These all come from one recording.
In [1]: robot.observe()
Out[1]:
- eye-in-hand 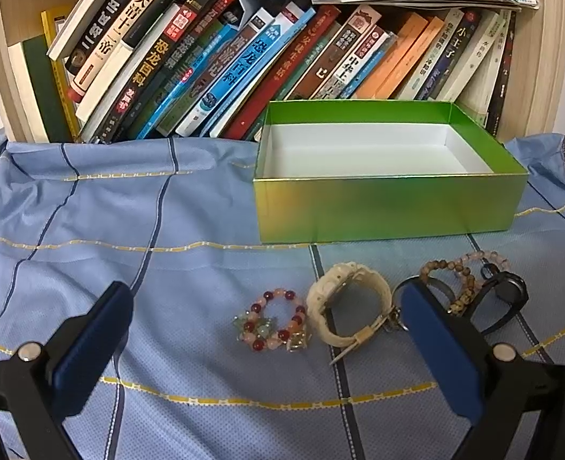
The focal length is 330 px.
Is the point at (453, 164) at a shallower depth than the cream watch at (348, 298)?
no

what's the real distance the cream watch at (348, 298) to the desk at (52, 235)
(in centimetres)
around 34.8 centimetres

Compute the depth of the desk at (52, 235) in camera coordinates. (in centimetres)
around 33.5 centimetres

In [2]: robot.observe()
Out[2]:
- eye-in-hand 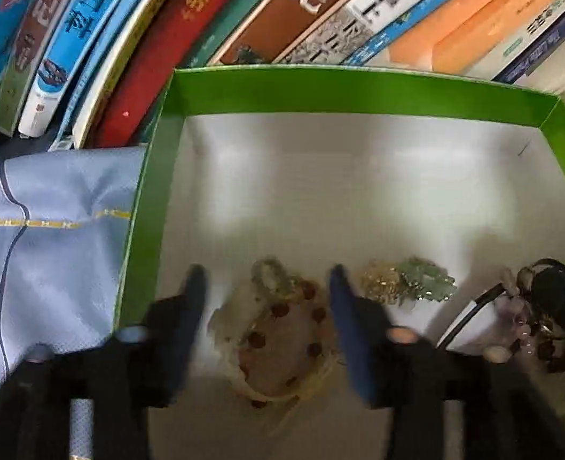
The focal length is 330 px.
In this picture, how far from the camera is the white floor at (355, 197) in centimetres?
around 20.7 centimetres

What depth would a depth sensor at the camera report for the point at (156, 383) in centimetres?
around 7.1 centimetres

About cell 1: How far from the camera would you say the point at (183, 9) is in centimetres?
around 29.0 centimetres

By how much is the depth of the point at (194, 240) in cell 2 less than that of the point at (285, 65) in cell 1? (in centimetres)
20.4 centimetres

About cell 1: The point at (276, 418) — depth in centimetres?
around 19.0 centimetres

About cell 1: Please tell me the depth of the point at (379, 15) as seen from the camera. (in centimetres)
around 33.6 centimetres

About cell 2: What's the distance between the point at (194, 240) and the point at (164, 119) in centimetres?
around 7.3 centimetres

